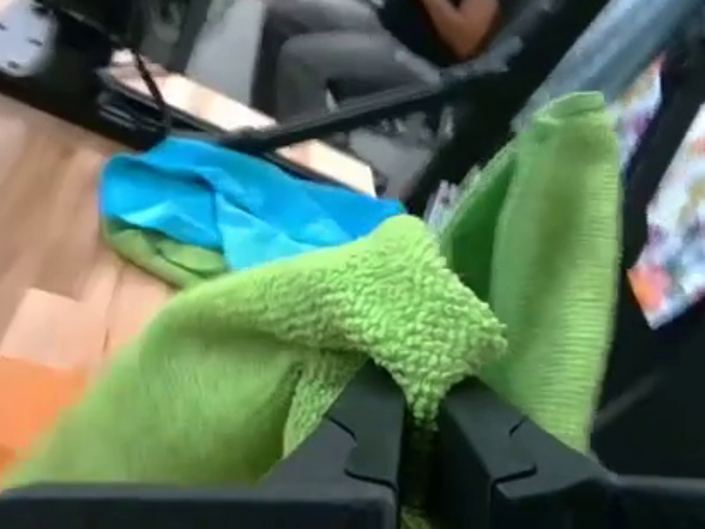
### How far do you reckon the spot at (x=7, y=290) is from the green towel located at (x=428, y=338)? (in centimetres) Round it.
36 centimetres

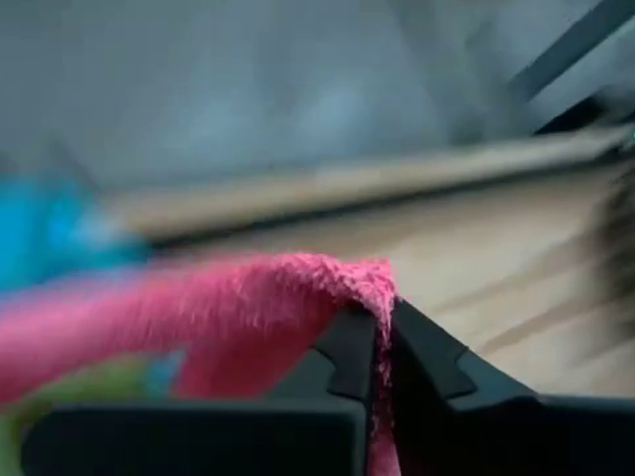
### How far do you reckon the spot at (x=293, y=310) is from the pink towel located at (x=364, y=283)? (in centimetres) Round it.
2 centimetres

